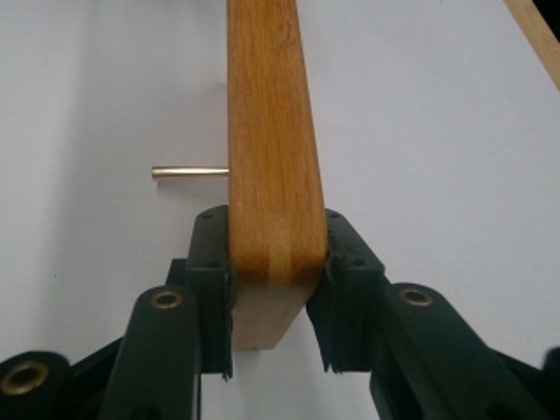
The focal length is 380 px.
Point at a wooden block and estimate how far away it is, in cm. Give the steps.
Position in the image: (275, 158)
Endpoints: (229, 175), (318, 174)
Size in the image = √((318 - 229)² + (175 - 174)²) = 89 px
Actual size ≈ 2.0 cm
Distance = focal length × actual size / size in the image = 380 × 2.0 / 89 = 8.5 cm
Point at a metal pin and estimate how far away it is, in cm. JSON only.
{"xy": [188, 174], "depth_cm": 21.5}
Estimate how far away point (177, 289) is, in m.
0.07
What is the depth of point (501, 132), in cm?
31.0
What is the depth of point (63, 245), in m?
0.18
